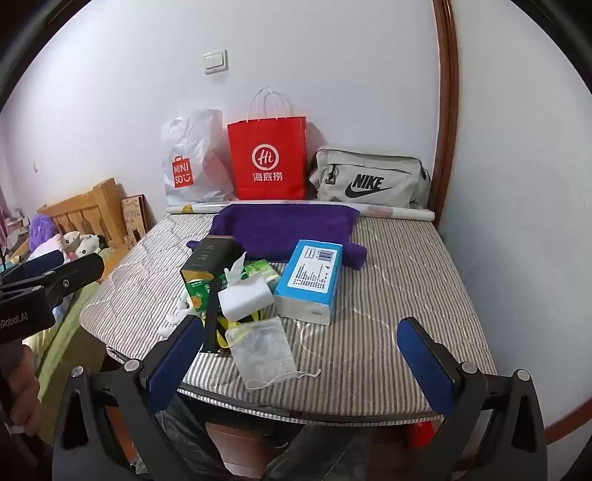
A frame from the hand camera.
- depth of the spot at pixel <192, 118>
Use inches. Digits only.
= 22.5
- depth of the spot at pixel <454, 117>
Use inches. Digits only.
= 21.3
- depth of the spot at pixel <354, 273>
Use inches. Digits only.
= 18.4
- depth of the spot at pixel <179, 338>
Use inches. Digits only.
= 3.2
